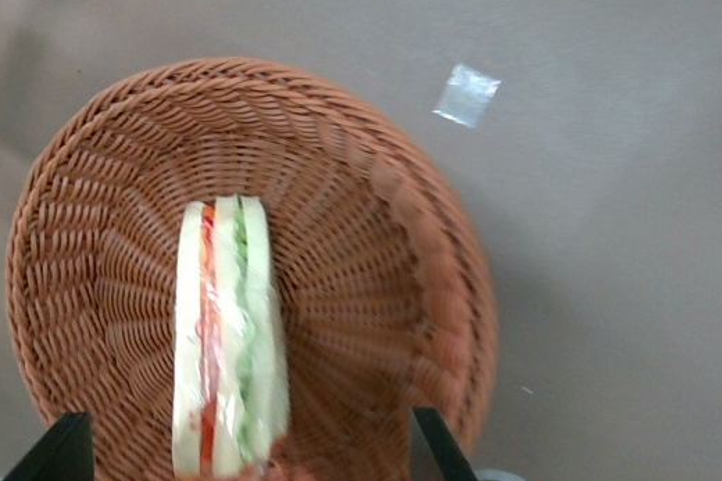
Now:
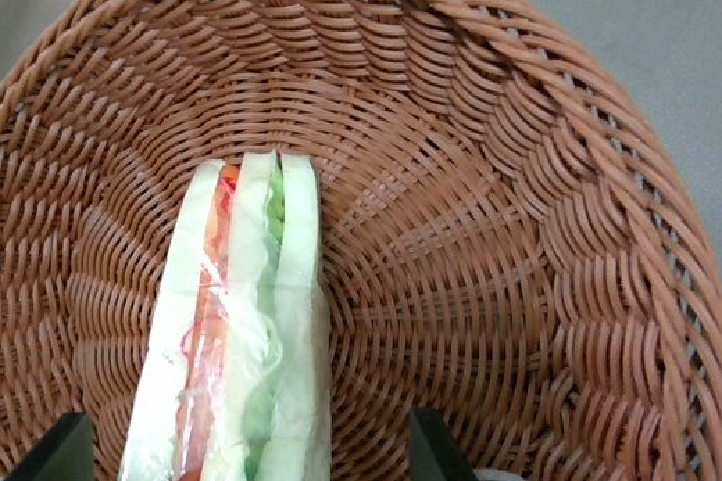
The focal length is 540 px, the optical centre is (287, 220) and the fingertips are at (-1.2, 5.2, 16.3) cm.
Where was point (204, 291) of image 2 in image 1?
[204, 296]
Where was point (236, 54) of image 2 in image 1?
[202, 124]
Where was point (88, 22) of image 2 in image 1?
[101, 118]
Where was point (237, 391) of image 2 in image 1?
[231, 354]
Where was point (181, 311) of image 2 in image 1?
[192, 310]
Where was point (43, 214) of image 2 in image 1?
[74, 240]
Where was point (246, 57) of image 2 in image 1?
[209, 126]
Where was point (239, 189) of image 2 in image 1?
[216, 225]
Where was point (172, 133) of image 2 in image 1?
[162, 176]
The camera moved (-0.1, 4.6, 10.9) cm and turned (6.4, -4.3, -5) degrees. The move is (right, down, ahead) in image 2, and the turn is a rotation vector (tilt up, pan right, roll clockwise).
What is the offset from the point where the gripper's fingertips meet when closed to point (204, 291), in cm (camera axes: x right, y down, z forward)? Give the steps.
Same point in image 1: (204, 296)
Lens distortion: small
Without the rotation = (204, 296) rotated by (-6.4, 4.3, 5) degrees = (235, 352)
Parallax in y = 352 - 291 = 61 px
Pixels from centre = 352 - 220 = 132 px
Depth = (focal length * move down - pixels from centre * move ahead) / parallax = (540 * 4.6 - 132 * 10.9) / 61 = (2484 - 1438.8) / 61 = 1045.2 / 61 = 17.1 cm
Right of the camera = (x - centre x) * depth / focal length = (204 - 287) * 17.1 / 540 = -2.6 cm
Down from the camera = (y - centre y) * depth / focal length = (291 - 220) * 17.1 / 540 = 2.2 cm
Offset = (right, down, depth) - fingertips = (-2.6, 2.2, 17.1) - (-1.2, 5.2, 16.3) = (-1.4, -3.0, 0.8) cm
Would the fingertips close on that exact spot? no
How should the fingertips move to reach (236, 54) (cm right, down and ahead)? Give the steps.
Same point in image 1: (202, 124)
Lens distortion: small
Without the rotation = (202, 124) rotated by (-6.4, 4.3, 5) degrees = (250, 181)
Parallax in y = 181 - 54 = 127 px
Pixels from centre = 181 - 220 = -39 px
Depth = (focal length * move down - pixels from centre * move ahead) / parallax = (540 * 4.6 - (-39) * 10.9) / 127 = (2484 - (-425.1)) / 127 = 2909.1 / 127 = 22.9 cm
Right of the camera = (x - centre x) * depth / focal length = (236 - 287) * 22.9 / 540 = -2.2 cm
Down from the camera = (y - centre y) * depth / focal length = (54 - 220) * 22.9 / 540 = -7.0 cm
Offset = (right, down, depth) - fingertips = (-2.2, -7.0, 22.9) - (-1.2, 5.2, 16.3) = (-1.0, -12.2, 6.6) cm
Would the fingertips close on that exact spot? no
